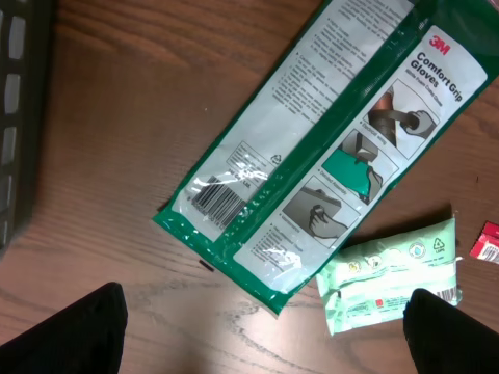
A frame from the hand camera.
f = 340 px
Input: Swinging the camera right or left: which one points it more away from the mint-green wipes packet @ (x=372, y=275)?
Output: Left
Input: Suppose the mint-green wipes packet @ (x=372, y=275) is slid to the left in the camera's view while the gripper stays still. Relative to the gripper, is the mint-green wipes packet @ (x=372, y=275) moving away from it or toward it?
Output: Toward it
